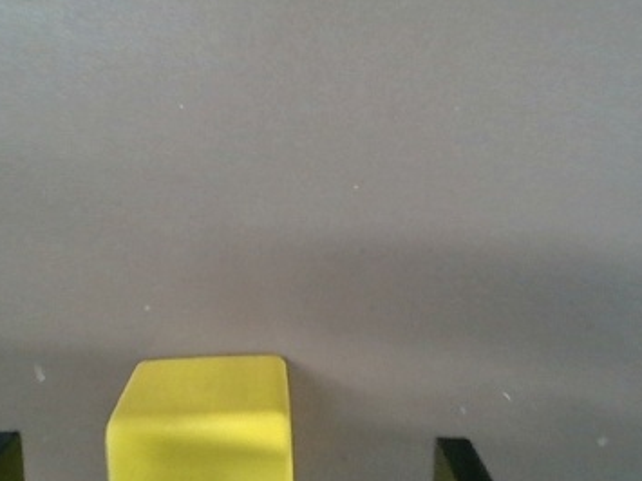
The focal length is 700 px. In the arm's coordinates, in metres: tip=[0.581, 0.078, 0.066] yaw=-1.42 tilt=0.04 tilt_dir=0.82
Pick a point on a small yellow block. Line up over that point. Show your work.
Small yellow block: at (198, 427)
Going straight down, the gripper lands at: (244, 401)
Gap right in the image ≈ -0.012 m
Gap up in the image ≈ -0.004 m
Image right, in the arm's axes = (cos(yaw), sin(yaw)) = (cos(-1.42), sin(-1.42)) = (0.150, -0.989)
Image up, in the arm's axes = (-sin(yaw), cos(yaw)) = (0.989, 0.150)
Move = gap right × image right + gap up × image up = -0.012 × (0.150, -0.989) + (-0.004) × (0.989, 0.150) = (-0.006, 0.011) m
Target = tip + move = (0.581, 0.078) + (-0.006, 0.011) = (0.575, 0.089) m
Length of the move = √((-0.006)² + 0.011²) = 0.013 m
Lined up already (within 0.02 m)? 0.013 < 0.02, so yes
